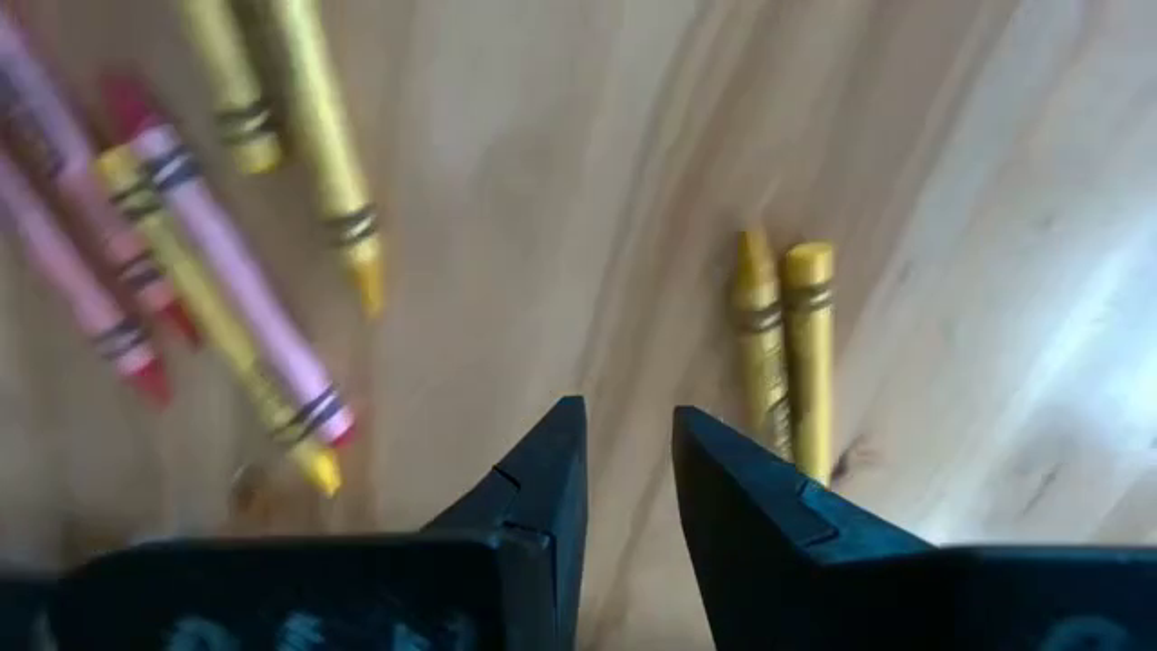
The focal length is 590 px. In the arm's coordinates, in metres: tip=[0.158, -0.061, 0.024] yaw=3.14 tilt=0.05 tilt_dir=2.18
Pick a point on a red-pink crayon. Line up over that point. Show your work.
Red-pink crayon: pixel (114, 331)
Where the gripper would land: (627, 341)
Gap right in the picture ≈ -0.119 m
Gap up in the picture ≈ 0.007 m
Picture right, in the arm's axes = (cos(yaw), sin(yaw)) = (cos(3.14), sin(3.14)) = (-1.000, 0.002)
Picture up, in the arm's axes = (-sin(yaw), cos(yaw)) = (-0.002, -1.000)
Move = gap right × picture right + gap up × picture up = -0.119 × (-1.000, 0.002) + 0.007 × (-0.002, -1.000) = (0.119, -0.007) m
New position = tip + move = (0.158, -0.061) + (0.119, -0.007) = (0.277, -0.068) m
Length of the move = √(0.119² + (-0.007)²) = 0.119 m
Lined up before the move (within 0.02 m)? 0.119 ≥ 0.02, so no
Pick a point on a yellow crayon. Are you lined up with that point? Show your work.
Yellow crayon: pixel (131, 188)
Where the gripper would land: (627, 341)
Gap right in the picture ≈ -0.102 m
Gap up in the picture ≈ 0.040 m
Picture right, in the arm's axes = (cos(yaw), sin(yaw)) = (cos(3.14), sin(3.14)) = (-1.000, 0.002)
Picture up, in the arm's axes = (-sin(yaw), cos(yaw)) = (-0.002, -1.000)
Move = gap right × picture right + gap up × picture up = -0.102 × (-1.000, 0.002) + 0.040 × (-0.002, -1.000) = (0.102, -0.040) m
New position = tip + move = (0.158, -0.061) + (0.102, -0.040) = (0.260, -0.101) m
Length of the move = √(0.102² + (-0.040)²) = 0.110 m
Lined up (within 0.02 m)? 0.110 ≥ 0.02, so no
